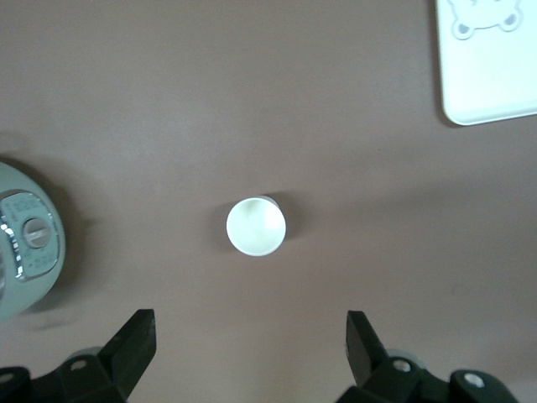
What's the grasp width for the white plastic cup at column 250, row 226 (cm)?
Answer:
8.2 cm.
What's the depth to the white plastic cup at column 250, row 226 (cm)?
Answer:
45.8 cm.
